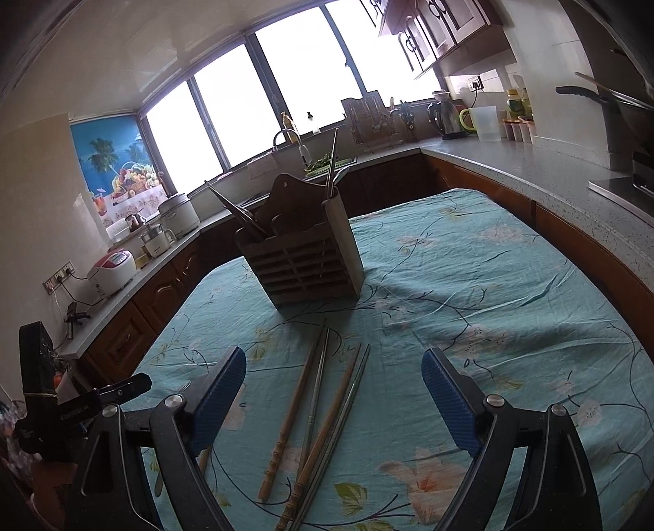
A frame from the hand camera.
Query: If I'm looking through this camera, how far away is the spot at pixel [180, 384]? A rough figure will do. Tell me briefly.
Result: 0.29 m or so.
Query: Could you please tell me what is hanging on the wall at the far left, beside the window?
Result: It is a colourful picture with a palm tree and a basket on it.
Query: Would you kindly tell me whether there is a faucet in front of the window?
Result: Yes, there is.
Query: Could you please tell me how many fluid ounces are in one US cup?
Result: Eight fluid ounces.
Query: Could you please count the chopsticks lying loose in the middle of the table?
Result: Four chopsticks.
